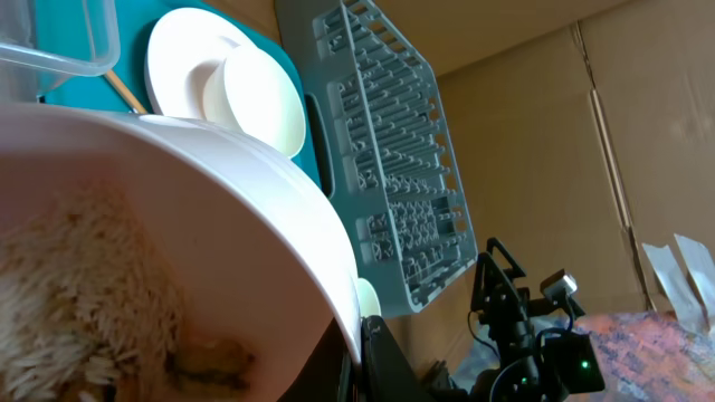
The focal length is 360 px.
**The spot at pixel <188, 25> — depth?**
Around 13.7 in.

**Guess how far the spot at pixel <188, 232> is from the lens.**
Estimated at 4.9 in.

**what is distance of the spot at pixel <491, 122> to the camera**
Around 43.3 in.

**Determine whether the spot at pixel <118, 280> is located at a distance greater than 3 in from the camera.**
Yep

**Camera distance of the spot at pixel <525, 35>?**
Somewhere near 39.4 in.

